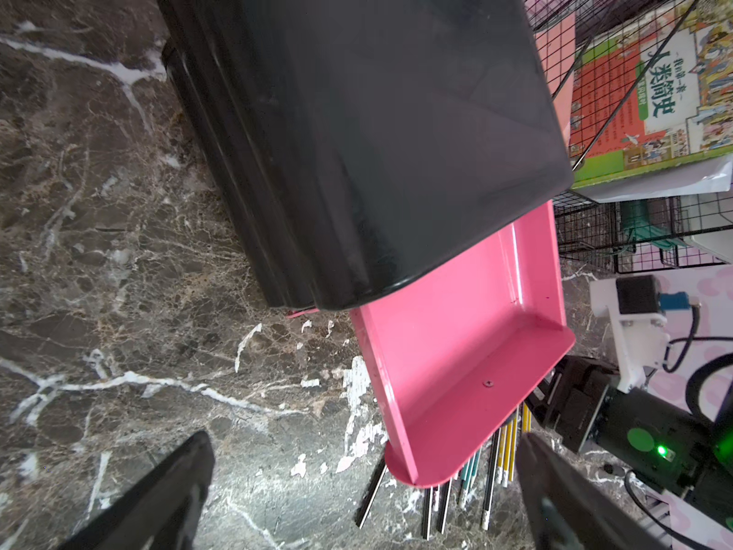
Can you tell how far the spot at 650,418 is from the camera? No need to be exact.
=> The camera is separated from the spot at 650,418 by 243 mm.
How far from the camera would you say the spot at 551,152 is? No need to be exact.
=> Along the camera's viewing axis, the spot at 551,152 is 186 mm out.
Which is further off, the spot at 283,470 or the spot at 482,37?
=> Comparing the spot at 482,37 and the spot at 283,470, the more distant object is the spot at 283,470.
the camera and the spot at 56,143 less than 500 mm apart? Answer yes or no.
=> Yes
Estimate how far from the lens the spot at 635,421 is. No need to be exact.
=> From where the picture was taken, the spot at 635,421 is about 247 mm away.
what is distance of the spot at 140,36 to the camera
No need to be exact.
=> In this image, the depth of the spot at 140,36 is roughly 247 mm.
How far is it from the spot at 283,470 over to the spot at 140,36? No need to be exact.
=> The real-world distance between the spot at 283,470 and the spot at 140,36 is approximately 363 mm.
